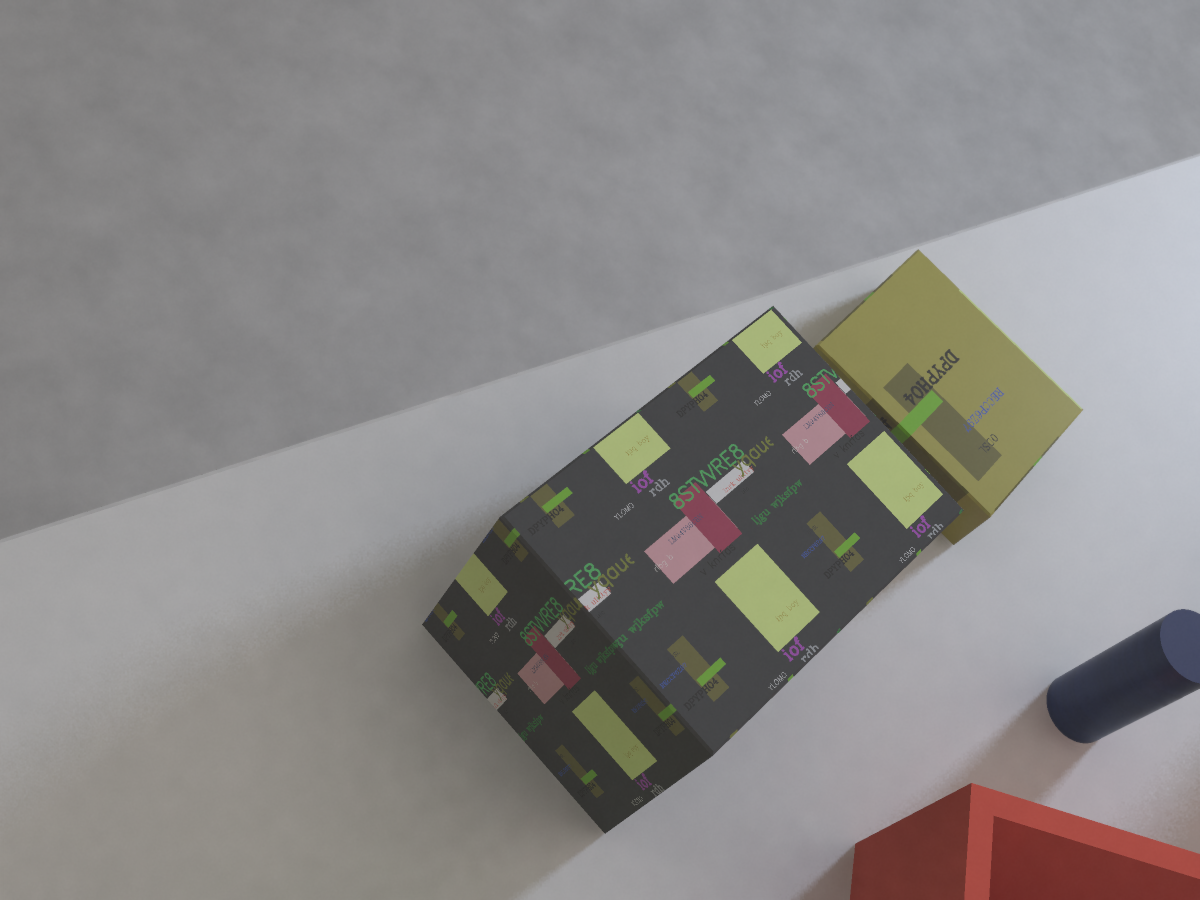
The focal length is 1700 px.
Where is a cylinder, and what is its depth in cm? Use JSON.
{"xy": [1128, 679], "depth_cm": 58.4}
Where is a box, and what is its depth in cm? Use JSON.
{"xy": [687, 568], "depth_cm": 49.4}
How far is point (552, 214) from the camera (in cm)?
161.1
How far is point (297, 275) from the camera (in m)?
1.485
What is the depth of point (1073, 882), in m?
0.545
